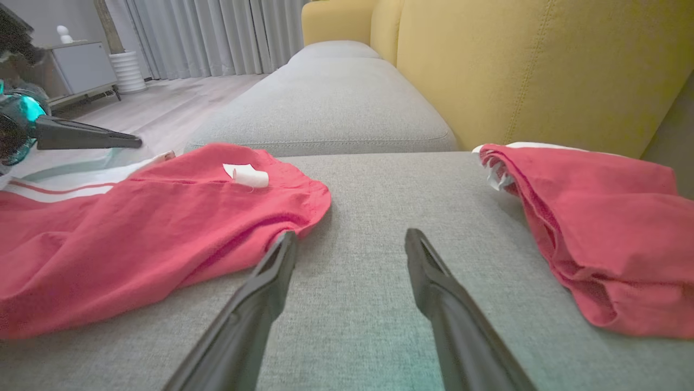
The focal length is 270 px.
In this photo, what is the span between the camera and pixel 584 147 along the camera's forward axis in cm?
44.6

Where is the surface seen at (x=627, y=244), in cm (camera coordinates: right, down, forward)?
(15.5, 1.5, 14.2)

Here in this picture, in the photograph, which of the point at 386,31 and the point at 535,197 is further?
the point at 386,31

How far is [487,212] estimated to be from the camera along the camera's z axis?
217 mm

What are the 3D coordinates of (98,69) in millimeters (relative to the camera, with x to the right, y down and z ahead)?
(-2031, -1211, 2085)

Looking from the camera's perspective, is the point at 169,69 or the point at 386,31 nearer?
the point at 386,31

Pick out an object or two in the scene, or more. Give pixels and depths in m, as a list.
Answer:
- white cabinet (82,68): 1.936 m
- pale wood-look floor (162,103): 2.137 m
- white ribbed pot (129,71): 2.460 m

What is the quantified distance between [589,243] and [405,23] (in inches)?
50.62

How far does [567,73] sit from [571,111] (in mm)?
62

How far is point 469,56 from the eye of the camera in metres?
0.540

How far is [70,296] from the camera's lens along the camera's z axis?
0.409ft

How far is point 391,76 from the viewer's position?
0.859 meters

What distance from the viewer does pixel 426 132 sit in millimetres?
494

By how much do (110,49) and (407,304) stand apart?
360.0 cm

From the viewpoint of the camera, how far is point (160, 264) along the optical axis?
0.148 meters

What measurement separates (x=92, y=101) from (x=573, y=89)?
3.400 metres

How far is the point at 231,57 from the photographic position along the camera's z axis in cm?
304.8
